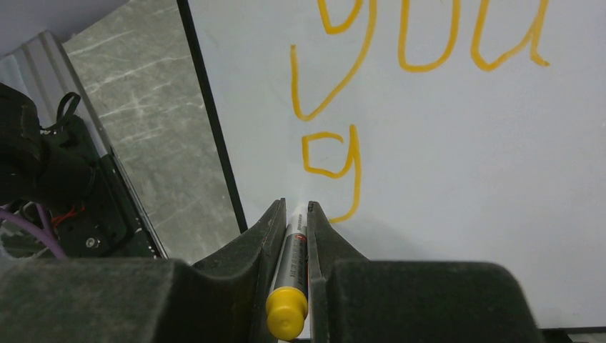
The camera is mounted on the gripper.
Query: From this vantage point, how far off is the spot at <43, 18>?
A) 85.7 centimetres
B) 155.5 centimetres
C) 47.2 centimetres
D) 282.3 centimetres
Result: C
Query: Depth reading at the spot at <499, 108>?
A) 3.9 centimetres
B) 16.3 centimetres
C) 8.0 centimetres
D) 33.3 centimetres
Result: B
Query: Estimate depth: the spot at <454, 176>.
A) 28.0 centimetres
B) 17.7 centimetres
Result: B
